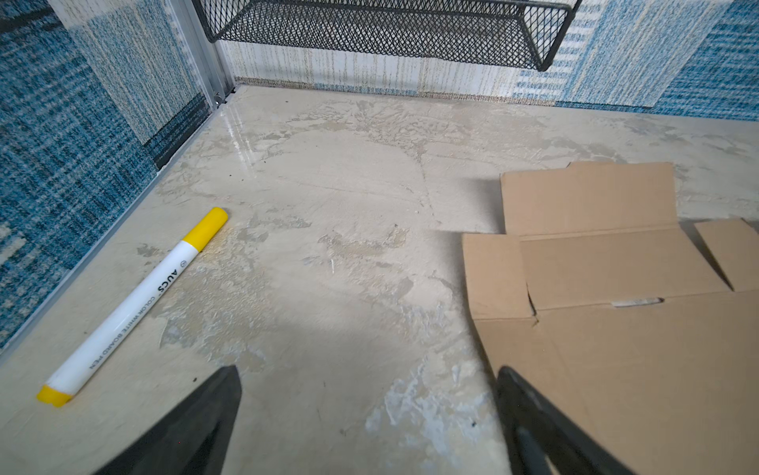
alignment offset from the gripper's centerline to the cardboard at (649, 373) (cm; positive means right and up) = [17.3, -5.6]
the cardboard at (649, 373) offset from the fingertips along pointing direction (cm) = 4.3
